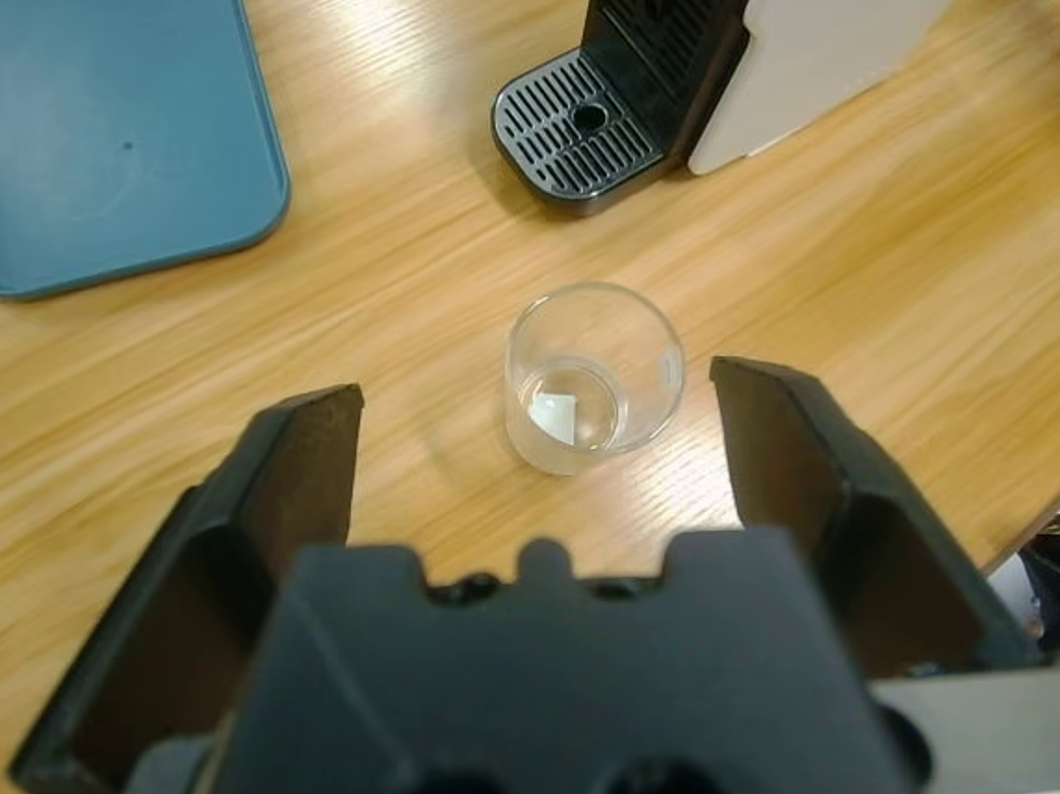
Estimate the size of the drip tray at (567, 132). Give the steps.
True size ≈ 8.3 cm
Edge pixels: (523, 76), (613, 190)
Size in the image = sqrt((613 - 523)^2 + (190 - 76)^2) = 145 px
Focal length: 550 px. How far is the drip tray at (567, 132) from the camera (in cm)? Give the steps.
Depth = focal length * true size / size in the image = 550 * 8.3 / 145 = 31.5 cm
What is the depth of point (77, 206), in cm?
29.0
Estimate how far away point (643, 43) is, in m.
0.271
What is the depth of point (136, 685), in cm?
6.1
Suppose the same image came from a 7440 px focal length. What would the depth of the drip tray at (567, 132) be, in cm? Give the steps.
Depth = focal length * true size / size in the image = 7440 * 8.3 / 145 = 425.9 cm
